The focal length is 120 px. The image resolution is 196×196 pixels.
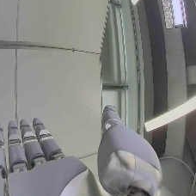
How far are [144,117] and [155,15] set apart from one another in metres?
1.37

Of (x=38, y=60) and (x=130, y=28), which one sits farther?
(x=130, y=28)

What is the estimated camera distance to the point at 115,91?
6.352 feet

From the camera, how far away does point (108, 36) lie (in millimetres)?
1831

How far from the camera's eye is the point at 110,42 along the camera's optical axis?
6.091ft

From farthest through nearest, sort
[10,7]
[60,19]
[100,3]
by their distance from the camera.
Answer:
[100,3] → [60,19] → [10,7]

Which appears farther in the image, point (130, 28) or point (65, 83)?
point (130, 28)

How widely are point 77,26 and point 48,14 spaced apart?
0.877 ft

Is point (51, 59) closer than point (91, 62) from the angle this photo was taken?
Yes

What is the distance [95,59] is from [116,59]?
0.95m

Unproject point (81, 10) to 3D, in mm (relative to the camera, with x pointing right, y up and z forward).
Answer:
(-123, 624, 922)

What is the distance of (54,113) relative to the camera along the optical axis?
0.83 meters

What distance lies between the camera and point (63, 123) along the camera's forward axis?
2.874 ft

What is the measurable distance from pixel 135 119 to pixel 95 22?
1.45 m

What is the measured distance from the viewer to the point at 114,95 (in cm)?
192.8

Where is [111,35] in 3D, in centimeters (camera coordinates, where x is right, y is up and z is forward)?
(24.9, 82.3, 186.2)

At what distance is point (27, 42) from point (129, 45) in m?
1.73

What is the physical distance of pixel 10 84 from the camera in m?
0.62

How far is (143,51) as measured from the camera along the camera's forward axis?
1.81 m

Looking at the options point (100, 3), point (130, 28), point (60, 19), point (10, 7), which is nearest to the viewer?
point (10, 7)

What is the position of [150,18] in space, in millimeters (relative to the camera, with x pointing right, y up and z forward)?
(975, 1062, 1785)

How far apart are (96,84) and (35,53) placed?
0.59m

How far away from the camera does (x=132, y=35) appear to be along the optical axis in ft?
6.27
